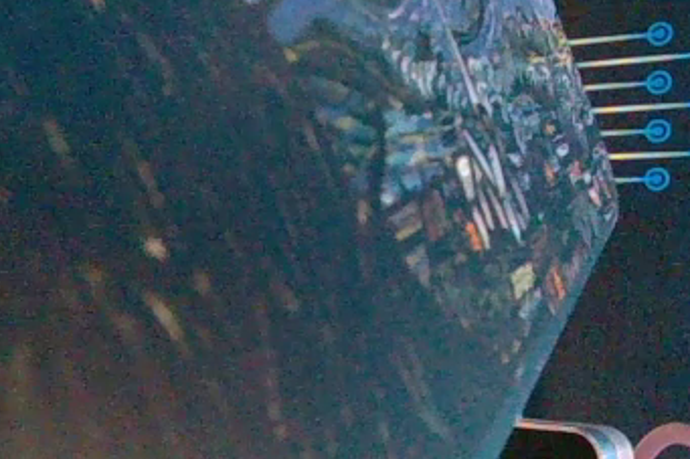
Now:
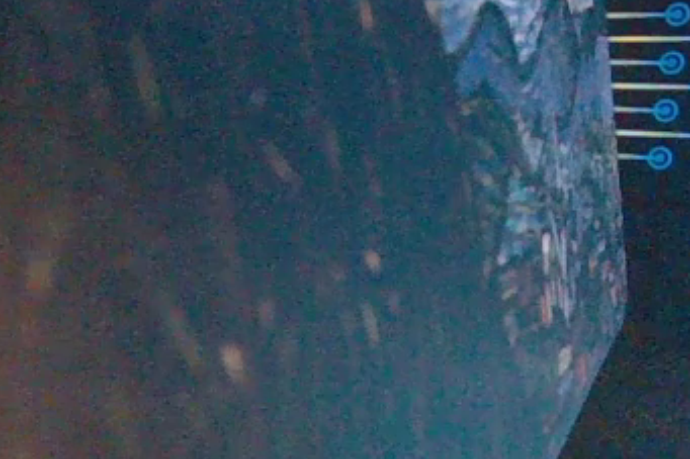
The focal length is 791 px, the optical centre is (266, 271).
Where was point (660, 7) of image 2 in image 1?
[641, 28]
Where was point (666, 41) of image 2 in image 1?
[651, 61]
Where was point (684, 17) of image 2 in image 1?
[667, 35]
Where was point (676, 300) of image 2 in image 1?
[689, 322]
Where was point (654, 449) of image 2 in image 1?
out of view
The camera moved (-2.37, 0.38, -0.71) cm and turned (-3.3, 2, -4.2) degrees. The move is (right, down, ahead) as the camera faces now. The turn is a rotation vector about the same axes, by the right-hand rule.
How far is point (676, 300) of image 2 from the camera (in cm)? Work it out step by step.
In image 1: (689, 322)
Lens distortion: small
Without the rotation = (689, 322) rotated by (3.3, -2, 4.2) degrees = (650, 305)
Disparity in x = 650 - 676 = -26 px
Pixels from centre = 650 - 266 = 384 px
Depth = (focal length * move right - pixels from centre * move ahead) / disparity = (791 * (-2.37) - 384 * (-0.71)) / (-26) = (-1874.67 - (-272.64)) / (-26) = -1602.03 / (-26) = 61.6 cm
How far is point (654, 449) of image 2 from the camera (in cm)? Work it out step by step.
In image 1: out of view, so can't triangulate
Estimated depth: about 62.8 cm
